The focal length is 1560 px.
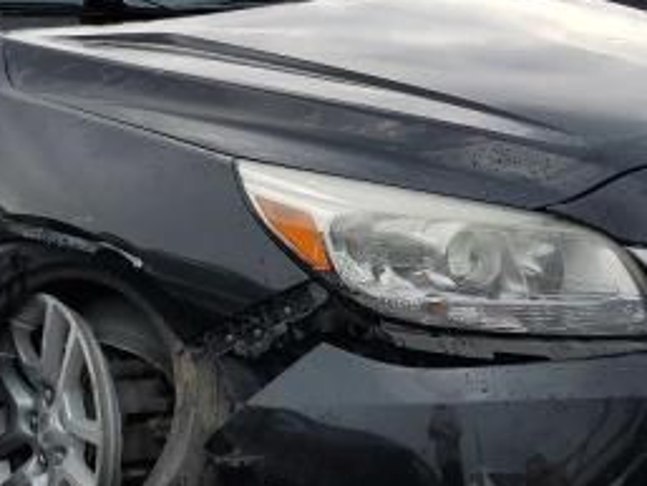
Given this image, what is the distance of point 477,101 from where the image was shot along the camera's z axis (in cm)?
279

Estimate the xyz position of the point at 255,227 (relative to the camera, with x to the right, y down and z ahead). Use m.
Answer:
(-0.11, -0.03, 2.59)

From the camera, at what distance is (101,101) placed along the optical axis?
114 inches

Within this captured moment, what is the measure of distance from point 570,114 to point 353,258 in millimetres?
512

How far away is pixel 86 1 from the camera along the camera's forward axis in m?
3.39

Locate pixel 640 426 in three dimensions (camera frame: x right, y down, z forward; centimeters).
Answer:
(48, 28, 243)

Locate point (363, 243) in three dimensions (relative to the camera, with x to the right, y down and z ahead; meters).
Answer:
(0.06, 0.00, 2.53)

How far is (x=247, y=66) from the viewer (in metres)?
2.94

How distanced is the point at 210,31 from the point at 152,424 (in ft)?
2.88

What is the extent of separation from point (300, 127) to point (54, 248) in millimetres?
517

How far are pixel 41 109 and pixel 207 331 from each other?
2.08ft

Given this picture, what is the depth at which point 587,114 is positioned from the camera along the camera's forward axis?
9.10ft

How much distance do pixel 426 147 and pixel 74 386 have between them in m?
0.80

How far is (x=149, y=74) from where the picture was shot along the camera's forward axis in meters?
2.91

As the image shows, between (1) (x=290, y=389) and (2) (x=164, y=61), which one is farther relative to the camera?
(2) (x=164, y=61)

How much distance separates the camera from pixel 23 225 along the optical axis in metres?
2.88

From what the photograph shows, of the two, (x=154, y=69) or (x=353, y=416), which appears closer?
(x=353, y=416)

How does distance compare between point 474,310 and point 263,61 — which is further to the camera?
point 263,61

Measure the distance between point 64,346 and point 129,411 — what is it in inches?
7.8

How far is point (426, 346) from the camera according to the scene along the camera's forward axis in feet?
8.08

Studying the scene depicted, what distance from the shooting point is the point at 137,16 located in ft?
11.0
